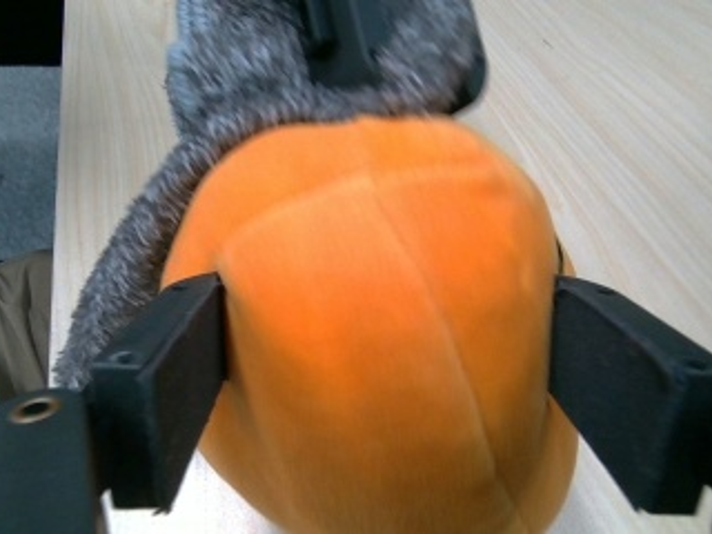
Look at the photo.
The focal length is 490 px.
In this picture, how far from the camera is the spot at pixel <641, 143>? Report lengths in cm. Roughly 30.4 centimeters.
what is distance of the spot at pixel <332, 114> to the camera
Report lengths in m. The camera is 0.109 meters from the spot at pixel <332, 114>.
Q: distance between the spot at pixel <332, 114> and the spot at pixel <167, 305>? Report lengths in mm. Looks like 57 millimeters.
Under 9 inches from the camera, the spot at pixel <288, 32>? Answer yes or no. Yes.
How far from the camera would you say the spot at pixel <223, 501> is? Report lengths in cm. 17.2 centimeters, roughly.
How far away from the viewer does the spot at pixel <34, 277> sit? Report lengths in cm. The camera is 32.4 centimeters from the spot at pixel <34, 277>.
